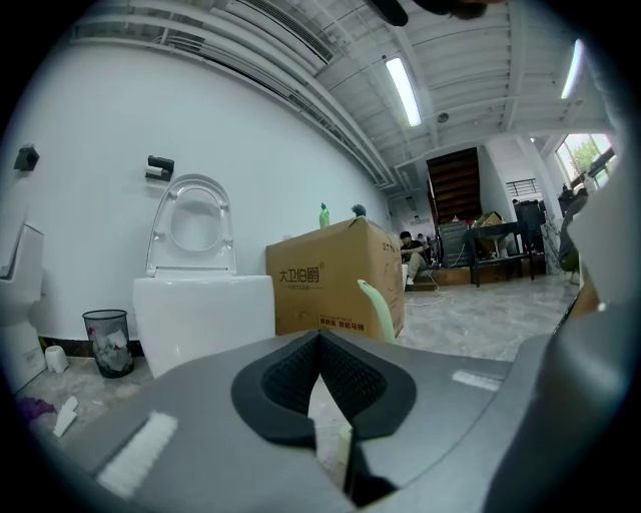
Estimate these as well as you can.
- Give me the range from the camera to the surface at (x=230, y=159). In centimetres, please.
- Its depth is about 96.4 cm.
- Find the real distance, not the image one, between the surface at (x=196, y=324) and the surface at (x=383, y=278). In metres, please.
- 0.662 m or so.
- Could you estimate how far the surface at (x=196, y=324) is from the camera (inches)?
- Around 7.2 in.
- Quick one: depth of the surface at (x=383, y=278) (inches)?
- Approximately 25.7 in.
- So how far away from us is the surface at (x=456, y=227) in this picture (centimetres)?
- It's about 231.6 cm away.
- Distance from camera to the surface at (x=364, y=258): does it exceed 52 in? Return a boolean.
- False
